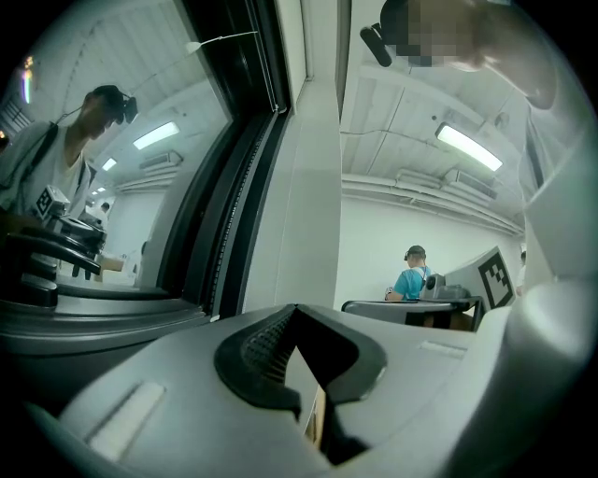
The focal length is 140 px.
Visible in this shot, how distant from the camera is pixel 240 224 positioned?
36.1cm

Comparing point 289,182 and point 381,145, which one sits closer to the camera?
point 289,182

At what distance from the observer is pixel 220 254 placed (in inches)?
11.74

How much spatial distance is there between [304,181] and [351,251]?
178.2 centimetres

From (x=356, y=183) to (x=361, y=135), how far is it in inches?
25.28

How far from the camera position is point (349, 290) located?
1832 mm

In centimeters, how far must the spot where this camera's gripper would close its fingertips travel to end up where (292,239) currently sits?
27.3

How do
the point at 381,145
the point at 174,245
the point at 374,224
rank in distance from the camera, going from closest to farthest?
the point at 174,245 → the point at 381,145 → the point at 374,224

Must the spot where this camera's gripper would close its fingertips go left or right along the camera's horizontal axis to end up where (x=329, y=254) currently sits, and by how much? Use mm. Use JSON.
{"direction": "right", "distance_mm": 76}

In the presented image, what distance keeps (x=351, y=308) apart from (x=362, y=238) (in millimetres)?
2120

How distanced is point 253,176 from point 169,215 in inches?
11.88

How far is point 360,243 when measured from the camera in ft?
6.574

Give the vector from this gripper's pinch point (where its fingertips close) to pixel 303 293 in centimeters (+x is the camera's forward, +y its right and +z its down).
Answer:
(22.4, 0.8, 8.7)

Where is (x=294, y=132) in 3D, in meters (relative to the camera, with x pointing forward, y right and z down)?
(0.513, -0.008, -0.444)

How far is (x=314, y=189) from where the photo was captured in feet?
1.373

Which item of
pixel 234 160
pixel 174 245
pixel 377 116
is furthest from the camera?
pixel 377 116

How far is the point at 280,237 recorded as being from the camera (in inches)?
15.07

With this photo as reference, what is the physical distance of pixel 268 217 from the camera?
1.325 feet

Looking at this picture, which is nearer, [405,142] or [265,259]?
[265,259]

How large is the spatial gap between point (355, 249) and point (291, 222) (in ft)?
6.013

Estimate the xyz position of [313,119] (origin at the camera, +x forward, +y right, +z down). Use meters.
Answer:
(0.535, 0.077, -0.539)

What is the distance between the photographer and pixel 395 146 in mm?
1430

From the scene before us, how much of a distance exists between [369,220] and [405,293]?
1.254 meters

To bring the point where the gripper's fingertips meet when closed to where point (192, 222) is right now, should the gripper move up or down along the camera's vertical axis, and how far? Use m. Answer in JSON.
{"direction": "up", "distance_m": 0.092}

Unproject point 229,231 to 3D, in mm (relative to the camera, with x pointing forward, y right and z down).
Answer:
(313, -158, -14)

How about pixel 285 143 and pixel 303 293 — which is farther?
pixel 285 143

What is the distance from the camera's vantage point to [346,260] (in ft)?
6.414
